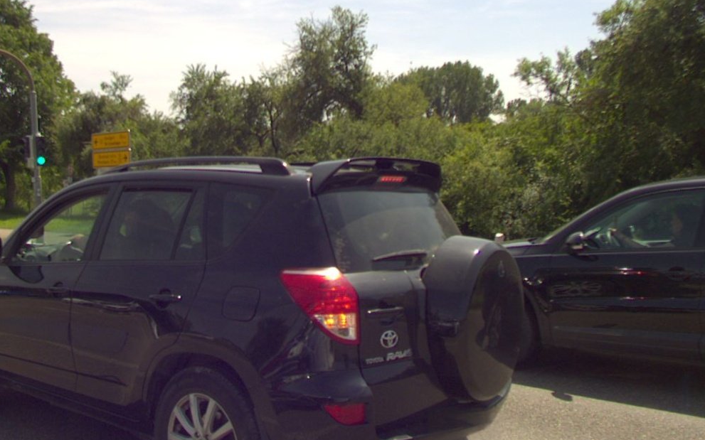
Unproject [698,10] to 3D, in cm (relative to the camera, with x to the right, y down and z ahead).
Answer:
(699, -421, 1593)

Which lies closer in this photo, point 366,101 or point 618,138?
point 618,138

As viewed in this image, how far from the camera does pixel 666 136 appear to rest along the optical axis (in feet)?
59.1

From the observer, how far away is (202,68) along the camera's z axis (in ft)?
100

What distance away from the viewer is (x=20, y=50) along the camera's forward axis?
141 ft

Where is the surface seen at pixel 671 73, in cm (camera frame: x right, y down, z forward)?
(627, -288, 1548)

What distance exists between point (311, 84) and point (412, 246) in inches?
827

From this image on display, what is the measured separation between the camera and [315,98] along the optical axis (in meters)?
23.5

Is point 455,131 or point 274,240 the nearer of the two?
point 274,240

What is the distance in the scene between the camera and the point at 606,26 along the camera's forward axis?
19679 mm

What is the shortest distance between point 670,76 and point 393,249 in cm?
1397

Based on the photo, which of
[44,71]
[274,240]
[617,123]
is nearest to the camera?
[274,240]

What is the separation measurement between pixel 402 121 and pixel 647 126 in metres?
8.39

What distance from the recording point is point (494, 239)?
132 inches

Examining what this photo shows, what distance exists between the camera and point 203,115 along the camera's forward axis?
26843mm

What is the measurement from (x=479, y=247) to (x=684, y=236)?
3.11 meters

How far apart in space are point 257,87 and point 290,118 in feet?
13.0

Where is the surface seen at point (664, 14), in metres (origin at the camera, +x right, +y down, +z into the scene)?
(6.13, -4.04, 15.44)

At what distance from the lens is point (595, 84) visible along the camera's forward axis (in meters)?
20.1

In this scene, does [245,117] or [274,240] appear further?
[245,117]

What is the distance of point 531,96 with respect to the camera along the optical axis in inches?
786

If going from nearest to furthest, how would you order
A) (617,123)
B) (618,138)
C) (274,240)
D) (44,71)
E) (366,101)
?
1. (274,240)
2. (618,138)
3. (617,123)
4. (366,101)
5. (44,71)

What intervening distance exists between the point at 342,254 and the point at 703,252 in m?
3.53
